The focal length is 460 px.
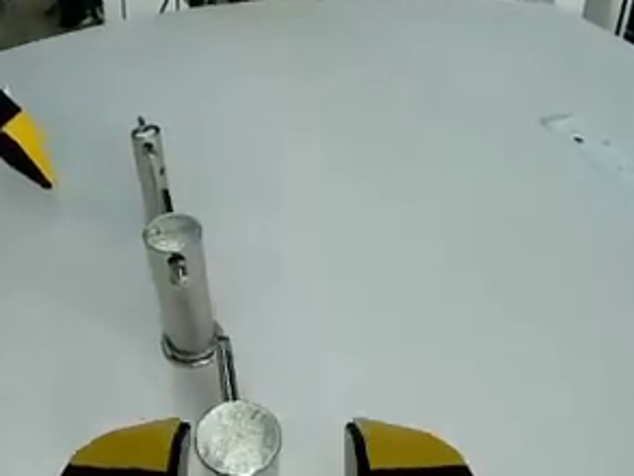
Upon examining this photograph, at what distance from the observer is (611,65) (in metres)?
0.568

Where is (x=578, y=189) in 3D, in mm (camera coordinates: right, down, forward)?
(195, -33, 298)

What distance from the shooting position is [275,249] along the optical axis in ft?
0.765

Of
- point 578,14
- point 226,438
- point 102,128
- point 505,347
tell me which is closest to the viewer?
point 226,438

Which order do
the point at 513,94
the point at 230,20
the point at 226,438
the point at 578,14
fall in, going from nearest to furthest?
1. the point at 226,438
2. the point at 513,94
3. the point at 230,20
4. the point at 578,14

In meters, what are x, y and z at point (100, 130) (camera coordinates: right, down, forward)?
(-0.163, -0.082, 0.316)

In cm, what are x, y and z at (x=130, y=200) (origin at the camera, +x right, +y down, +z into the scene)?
(-11.0, -2.2, 25.6)

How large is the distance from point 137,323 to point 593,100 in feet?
1.658

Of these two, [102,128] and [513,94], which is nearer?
[102,128]

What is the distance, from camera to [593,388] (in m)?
0.179

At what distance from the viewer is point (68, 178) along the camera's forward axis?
269 millimetres

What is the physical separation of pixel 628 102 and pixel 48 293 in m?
0.613

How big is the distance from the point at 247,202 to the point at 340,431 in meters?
0.144

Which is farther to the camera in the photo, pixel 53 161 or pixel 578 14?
pixel 578 14

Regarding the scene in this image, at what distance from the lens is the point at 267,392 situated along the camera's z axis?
0.173 metres

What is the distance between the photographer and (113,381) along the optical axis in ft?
0.550

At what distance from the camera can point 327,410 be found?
0.170 meters

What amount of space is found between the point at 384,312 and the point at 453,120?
8.34 inches

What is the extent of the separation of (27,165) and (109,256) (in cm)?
8.0

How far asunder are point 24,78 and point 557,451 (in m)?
0.548

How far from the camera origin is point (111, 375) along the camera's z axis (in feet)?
0.557

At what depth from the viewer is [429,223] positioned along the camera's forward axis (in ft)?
0.842
